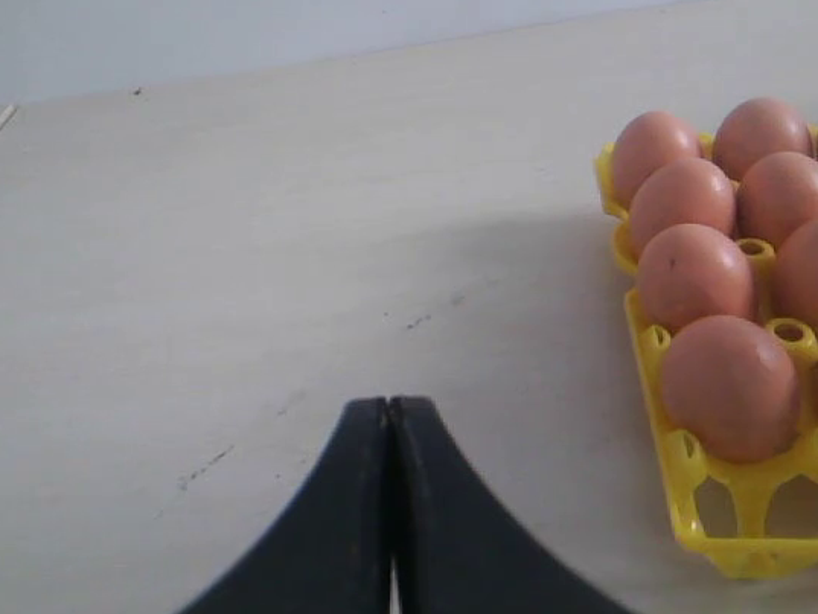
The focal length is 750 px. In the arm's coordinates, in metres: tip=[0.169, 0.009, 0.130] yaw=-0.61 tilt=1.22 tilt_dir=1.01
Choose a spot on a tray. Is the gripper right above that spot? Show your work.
Tray: at (748, 534)
Where the gripper would land: below the image
Error right in the image: about 0.098 m
Error up in the image: about 0.054 m
Image right, in the arm's axes = (cos(yaw), sin(yaw)) = (cos(-0.61), sin(-0.61)) = (0.820, -0.573)
Image up, in the arm's axes = (-sin(yaw), cos(yaw)) = (0.573, 0.820)
Move = error right * image right + error up * image up = 0.098 * (0.820, -0.573) + 0.054 * (0.573, 0.820) = (0.111, -0.012) m
Goal = tip + move = (0.169, 0.009) + (0.111, -0.012) = (0.280, -0.003) m
Length of the move = sqrt(0.111^2 + (-0.012)^2) = 0.112 m
Lined up (within 0.02 m)? 0.112 >= 0.02, so no
